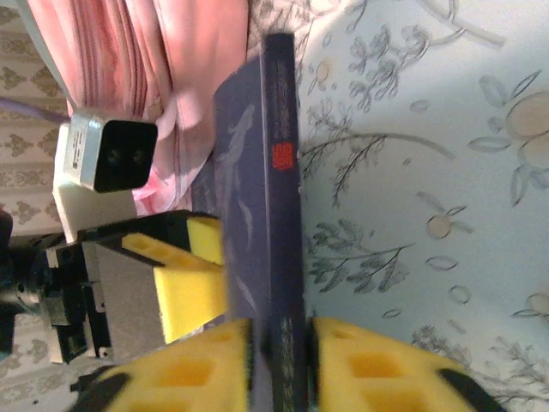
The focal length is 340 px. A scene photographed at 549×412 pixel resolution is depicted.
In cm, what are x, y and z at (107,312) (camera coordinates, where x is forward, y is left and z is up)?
(15.7, 8.0, -5.0)

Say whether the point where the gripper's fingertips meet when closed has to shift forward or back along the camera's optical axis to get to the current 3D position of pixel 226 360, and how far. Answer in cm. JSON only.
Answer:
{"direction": "back", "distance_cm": 2.6}

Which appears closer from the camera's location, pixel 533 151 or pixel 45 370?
pixel 533 151

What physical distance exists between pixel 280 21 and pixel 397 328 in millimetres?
166

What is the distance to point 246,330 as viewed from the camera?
0.267ft

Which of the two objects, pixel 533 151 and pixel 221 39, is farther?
pixel 221 39

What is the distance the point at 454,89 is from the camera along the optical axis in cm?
10.3

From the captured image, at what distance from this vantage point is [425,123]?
4.45 inches

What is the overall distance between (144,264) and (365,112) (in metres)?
0.11

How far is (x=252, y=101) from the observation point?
8.9 centimetres

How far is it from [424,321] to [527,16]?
0.322ft

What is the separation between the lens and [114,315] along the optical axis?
15.5 cm

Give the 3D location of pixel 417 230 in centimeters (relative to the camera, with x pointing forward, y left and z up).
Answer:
(12.0, -5.1, -0.9)

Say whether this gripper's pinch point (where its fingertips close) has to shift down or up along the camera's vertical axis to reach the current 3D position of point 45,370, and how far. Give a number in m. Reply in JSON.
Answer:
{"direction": "down", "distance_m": 0.295}

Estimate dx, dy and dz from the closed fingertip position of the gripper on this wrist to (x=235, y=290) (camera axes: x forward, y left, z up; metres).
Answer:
(0.019, 0.015, 0.007)

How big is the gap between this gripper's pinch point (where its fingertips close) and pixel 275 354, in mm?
10

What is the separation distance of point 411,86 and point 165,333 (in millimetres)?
139

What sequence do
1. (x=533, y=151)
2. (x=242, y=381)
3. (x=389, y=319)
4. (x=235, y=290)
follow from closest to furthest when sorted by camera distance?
(x=242, y=381)
(x=533, y=151)
(x=235, y=290)
(x=389, y=319)

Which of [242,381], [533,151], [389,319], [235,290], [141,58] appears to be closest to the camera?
[242,381]

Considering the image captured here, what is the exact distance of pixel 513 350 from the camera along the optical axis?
0.10 metres

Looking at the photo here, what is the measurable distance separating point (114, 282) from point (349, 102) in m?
0.13

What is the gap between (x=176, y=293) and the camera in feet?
0.47

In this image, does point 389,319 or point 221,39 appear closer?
point 389,319

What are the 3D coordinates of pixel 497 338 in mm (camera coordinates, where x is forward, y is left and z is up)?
(99, -66, -40)

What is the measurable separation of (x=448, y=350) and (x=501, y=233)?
4.6 centimetres

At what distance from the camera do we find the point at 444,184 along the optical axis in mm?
109

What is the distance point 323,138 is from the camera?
0.16m
